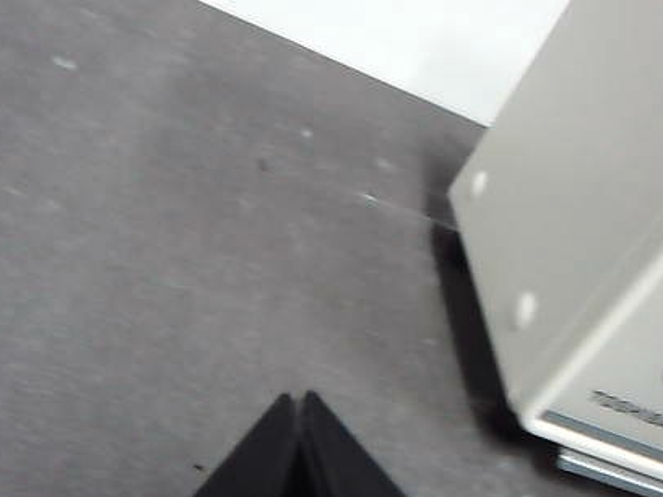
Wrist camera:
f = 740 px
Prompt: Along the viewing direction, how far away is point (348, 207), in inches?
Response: about 19.0 inches

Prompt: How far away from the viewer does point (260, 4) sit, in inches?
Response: about 26.8 inches

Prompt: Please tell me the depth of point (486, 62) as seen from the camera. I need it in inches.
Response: about 28.1 inches

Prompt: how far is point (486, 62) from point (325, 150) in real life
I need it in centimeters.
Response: about 25.3 centimeters

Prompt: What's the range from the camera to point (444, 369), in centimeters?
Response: about 38.2 centimeters

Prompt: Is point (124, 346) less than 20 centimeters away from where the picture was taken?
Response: no

